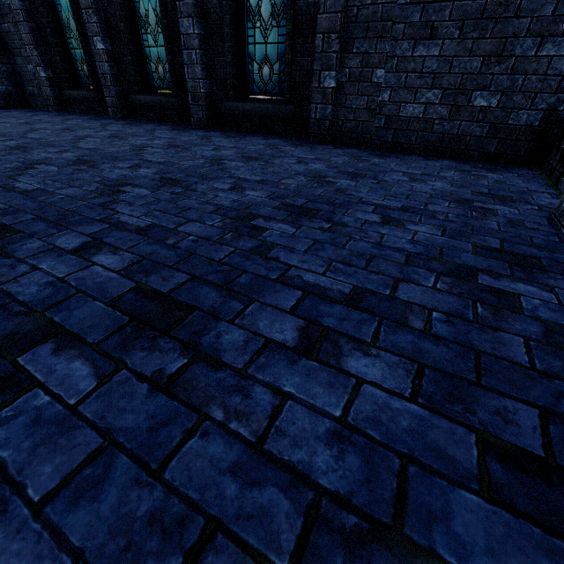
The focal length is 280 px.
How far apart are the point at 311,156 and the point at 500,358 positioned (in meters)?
3.91

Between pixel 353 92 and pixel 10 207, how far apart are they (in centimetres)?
503

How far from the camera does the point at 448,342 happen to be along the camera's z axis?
116 cm

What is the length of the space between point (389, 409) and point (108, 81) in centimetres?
967

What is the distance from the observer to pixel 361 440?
82cm

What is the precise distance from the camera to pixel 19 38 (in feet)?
26.7

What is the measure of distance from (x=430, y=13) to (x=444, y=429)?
546 centimetres

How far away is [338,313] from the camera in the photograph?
1.29 m

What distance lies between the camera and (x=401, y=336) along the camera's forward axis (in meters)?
1.18

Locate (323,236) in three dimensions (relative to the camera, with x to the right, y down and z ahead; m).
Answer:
(0.29, -0.32, 1.96)

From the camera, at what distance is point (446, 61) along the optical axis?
410cm

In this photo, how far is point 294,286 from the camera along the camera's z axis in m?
1.45

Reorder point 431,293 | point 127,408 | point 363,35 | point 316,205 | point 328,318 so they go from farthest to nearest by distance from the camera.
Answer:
1. point 363,35
2. point 316,205
3. point 431,293
4. point 328,318
5. point 127,408

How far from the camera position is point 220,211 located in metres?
2.29

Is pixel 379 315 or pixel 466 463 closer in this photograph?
pixel 466 463

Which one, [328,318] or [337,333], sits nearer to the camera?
[337,333]

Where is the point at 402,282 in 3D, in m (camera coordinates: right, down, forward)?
(0.65, 0.00, 1.52)

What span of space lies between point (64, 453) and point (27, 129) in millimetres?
7424

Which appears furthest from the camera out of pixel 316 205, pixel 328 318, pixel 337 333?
pixel 316 205

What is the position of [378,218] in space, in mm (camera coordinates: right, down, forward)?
(782, -518, 2285)

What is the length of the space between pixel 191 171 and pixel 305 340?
2.89 meters

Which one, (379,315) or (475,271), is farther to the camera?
(475,271)

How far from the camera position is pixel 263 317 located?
1247 millimetres
